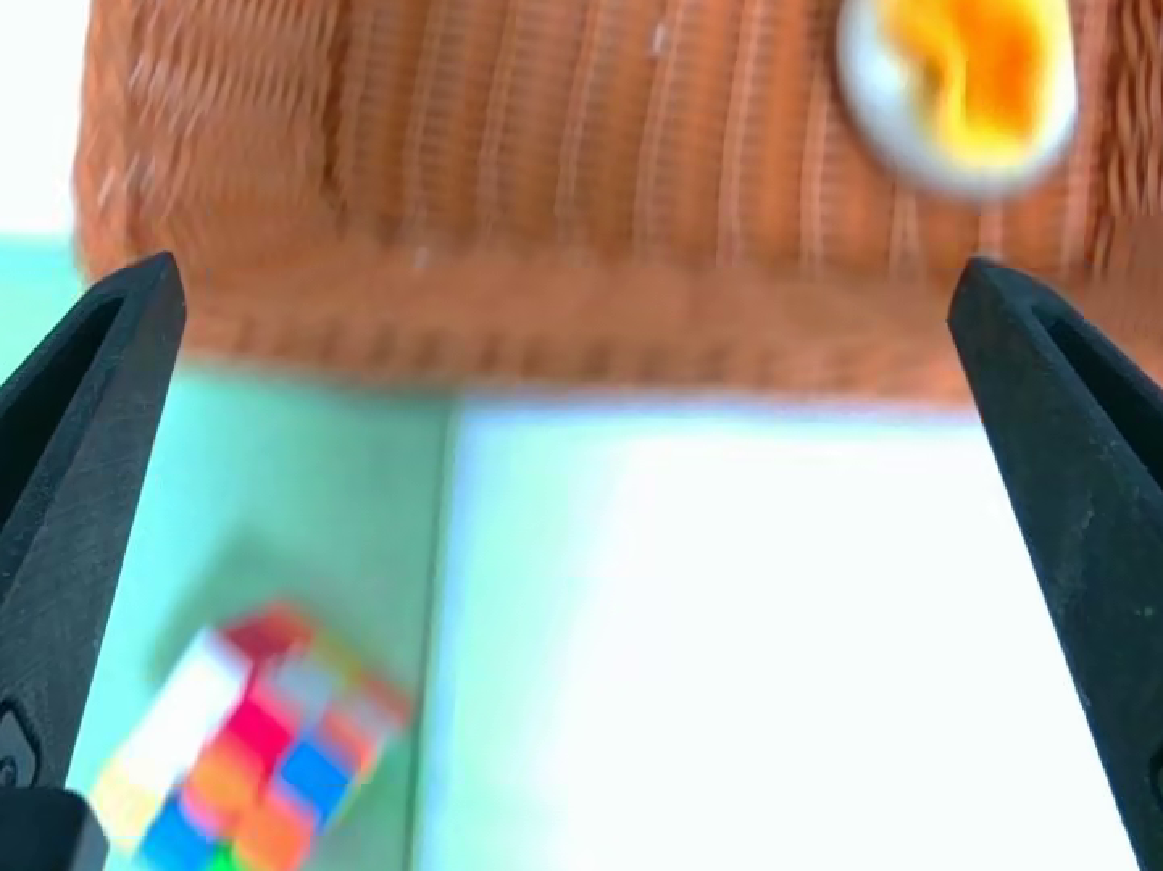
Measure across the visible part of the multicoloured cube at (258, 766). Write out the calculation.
True size ≈ 5.5 cm
Opposite edges: (160, 693), (330, 821)
Size in the image = √((330 - 160)² + (821 - 693)²) = 213 px
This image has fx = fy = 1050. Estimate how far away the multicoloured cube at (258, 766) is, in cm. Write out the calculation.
Distance = focal length × true size / size in the image = 1050 × 5.5 / 213 = 27.1 cm
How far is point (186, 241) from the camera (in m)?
0.27
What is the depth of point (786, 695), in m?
0.30
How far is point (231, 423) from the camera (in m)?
0.34
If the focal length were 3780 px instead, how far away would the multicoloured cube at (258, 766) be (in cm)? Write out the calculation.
Distance = focal length × true size / size in the image = 3780 × 5.5 / 213 = 97.6 cm
